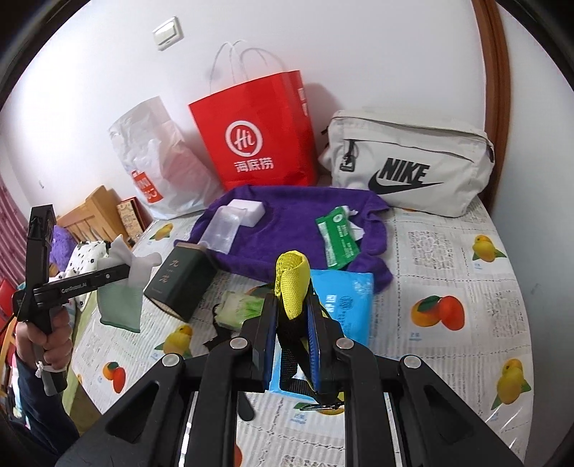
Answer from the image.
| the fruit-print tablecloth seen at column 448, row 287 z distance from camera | 10.3 in. |
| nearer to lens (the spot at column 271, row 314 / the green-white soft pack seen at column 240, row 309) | The spot at column 271, row 314. |
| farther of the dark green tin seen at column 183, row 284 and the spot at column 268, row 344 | The dark green tin seen at column 183, row 284. |
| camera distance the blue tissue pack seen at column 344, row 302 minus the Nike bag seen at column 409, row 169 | -4.4 in. |
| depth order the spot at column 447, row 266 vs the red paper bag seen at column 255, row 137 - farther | The red paper bag seen at column 255, row 137. |
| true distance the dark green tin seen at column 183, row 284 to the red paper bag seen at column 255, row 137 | 12.3 in. |
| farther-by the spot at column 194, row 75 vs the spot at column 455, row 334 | 8.2 in. |
